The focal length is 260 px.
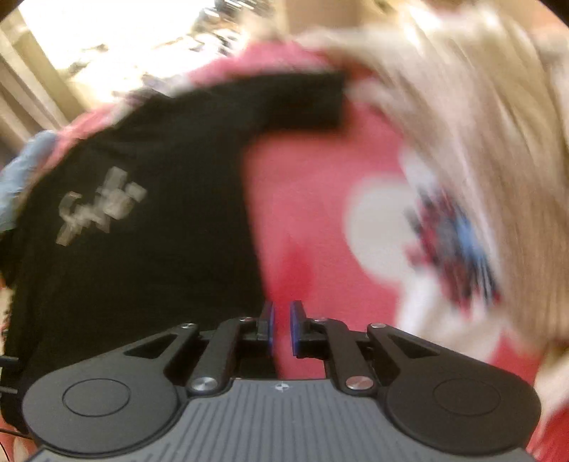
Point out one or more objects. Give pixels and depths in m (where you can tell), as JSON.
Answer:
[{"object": "bedspread", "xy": [312, 213], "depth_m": 0.250}, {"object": "T-shirt", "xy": [142, 213], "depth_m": 0.275}, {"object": "blue cloth", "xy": [21, 170]}]

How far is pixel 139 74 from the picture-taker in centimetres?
167.5

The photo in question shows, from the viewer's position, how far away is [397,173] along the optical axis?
0.834ft

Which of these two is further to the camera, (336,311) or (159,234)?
(159,234)

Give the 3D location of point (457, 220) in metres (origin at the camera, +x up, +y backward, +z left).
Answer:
(0.022, -0.208, -0.160)

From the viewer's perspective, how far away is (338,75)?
329 millimetres

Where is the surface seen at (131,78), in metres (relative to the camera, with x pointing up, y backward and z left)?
(1.453, -1.671, 1.358)

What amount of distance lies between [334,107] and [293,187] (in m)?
0.13

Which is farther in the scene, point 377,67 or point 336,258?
point 377,67

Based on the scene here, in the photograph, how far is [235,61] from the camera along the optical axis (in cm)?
42.9

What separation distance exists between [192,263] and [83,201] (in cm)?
25.1

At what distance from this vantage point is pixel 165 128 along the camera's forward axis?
34.5cm

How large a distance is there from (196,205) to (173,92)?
31.1cm

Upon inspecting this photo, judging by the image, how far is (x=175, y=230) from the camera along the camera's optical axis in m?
0.25

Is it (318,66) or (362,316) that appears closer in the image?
(362,316)

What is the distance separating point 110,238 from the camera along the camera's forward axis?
269 millimetres

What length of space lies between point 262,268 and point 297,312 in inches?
4.92

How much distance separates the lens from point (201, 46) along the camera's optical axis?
1.45m
